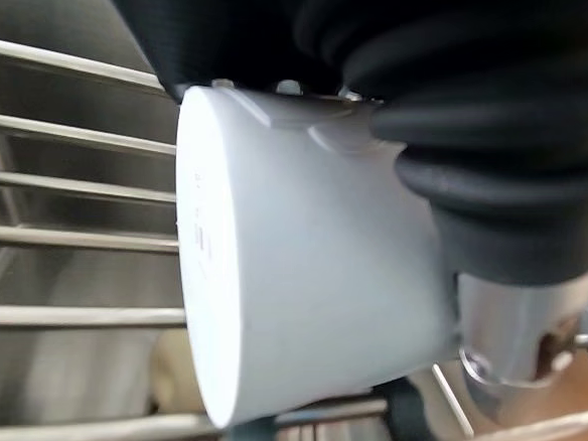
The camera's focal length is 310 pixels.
The camera sees the spot at (213, 254) at a depth of seven centimetres.
As far as I can tell, the spot at (481, 374) is seven centimetres from the camera.
Looking through the camera, the spot at (422, 244) is about six centimetres away.
The distance between the camera and the spot at (340, 306) comes out to six centimetres.
Seen from the camera, the spot at (420, 314) lies at a depth of six centimetres.
The distance between the camera and the spot at (258, 157) comes out to six centimetres.
From the lens, the spot at (416, 311) is about six centimetres away.
